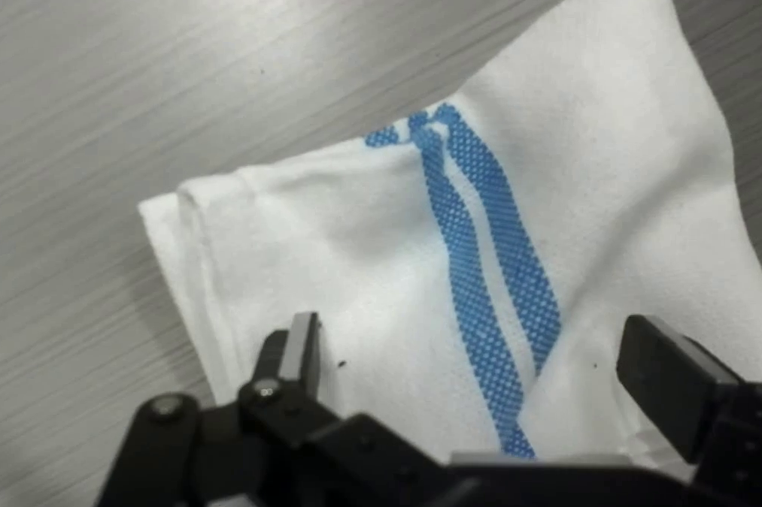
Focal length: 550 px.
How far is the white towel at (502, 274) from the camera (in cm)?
16.5
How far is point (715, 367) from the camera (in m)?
0.130
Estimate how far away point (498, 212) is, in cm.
16.6
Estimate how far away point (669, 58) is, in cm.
16.0
